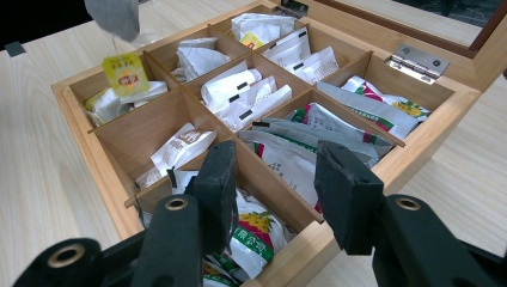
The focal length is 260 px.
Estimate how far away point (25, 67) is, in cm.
37.2
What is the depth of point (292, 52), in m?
0.241
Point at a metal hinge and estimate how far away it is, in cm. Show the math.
Position in the image: (416, 62)
Edge pixels: (411, 76), (422, 52)
Span in pixels = √((422 - 411)² + (76 - 52)²) = 26 px
Actual span ≈ 2.0 cm
Distance from the camera = focal length · actual span / span in pixels = 260 · 2.0 / 26 = 20.0 cm
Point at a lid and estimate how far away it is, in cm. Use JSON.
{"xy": [391, 24], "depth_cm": 20.7}
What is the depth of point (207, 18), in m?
0.435
